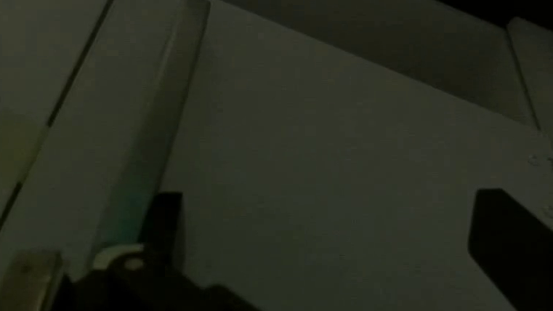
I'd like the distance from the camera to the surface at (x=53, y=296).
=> 3.9 inches
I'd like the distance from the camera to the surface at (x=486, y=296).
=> 8.7 inches
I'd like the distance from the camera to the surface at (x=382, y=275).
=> 8.2 inches
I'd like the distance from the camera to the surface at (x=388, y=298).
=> 8.0 inches
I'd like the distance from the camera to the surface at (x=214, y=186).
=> 8.0 inches
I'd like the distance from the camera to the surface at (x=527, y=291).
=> 5.3 inches
